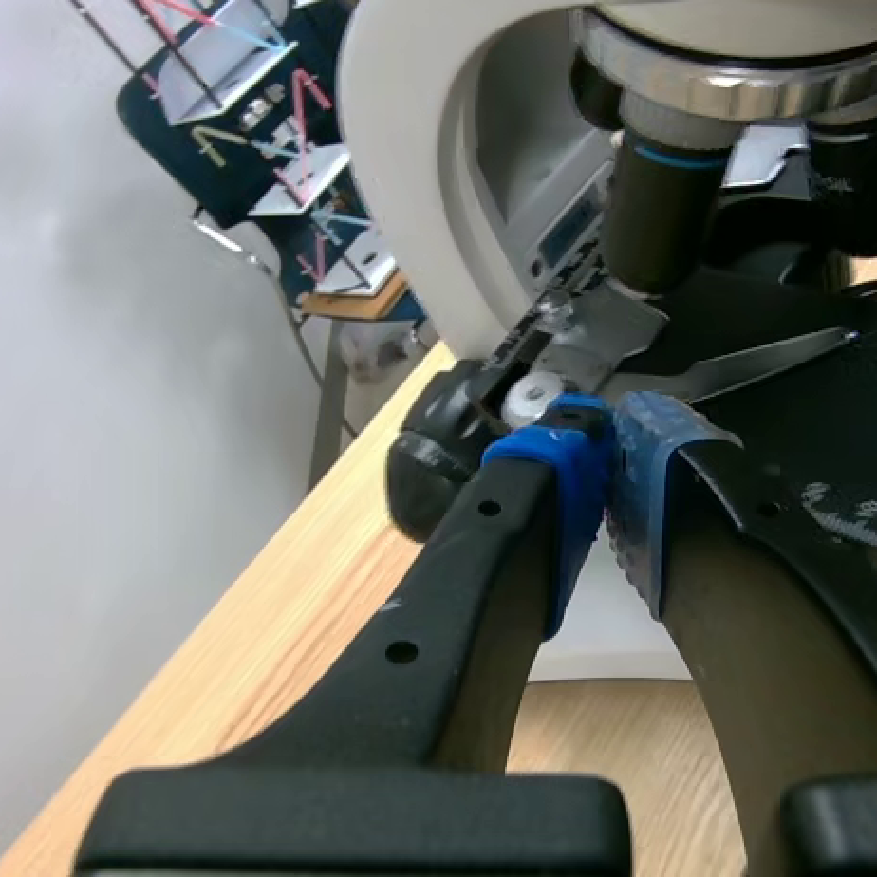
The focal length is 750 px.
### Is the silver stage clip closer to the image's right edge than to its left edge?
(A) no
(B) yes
B

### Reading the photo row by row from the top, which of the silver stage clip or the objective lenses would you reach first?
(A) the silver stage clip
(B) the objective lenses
B

